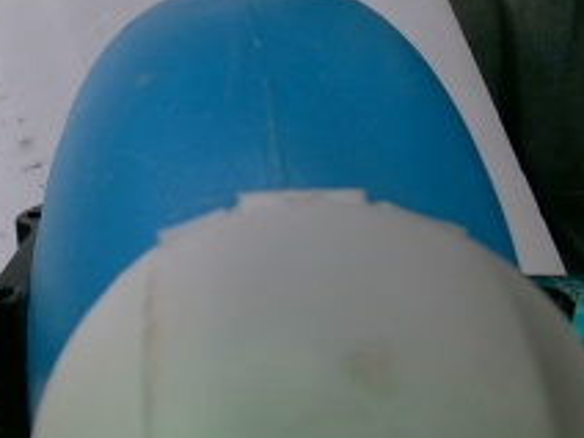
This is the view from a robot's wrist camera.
Roughly how far is point 17,139 from point 519,81 in the actual scene? Report lengths in mm. Return JSON. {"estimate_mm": 276}
how far away is point 425,45 from point 557,111
Report lengths in mm. Return JSON. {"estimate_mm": 146}
Tell me the distance between the camera and point 425,45. Report lengths in mm. Return JSON. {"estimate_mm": 258}
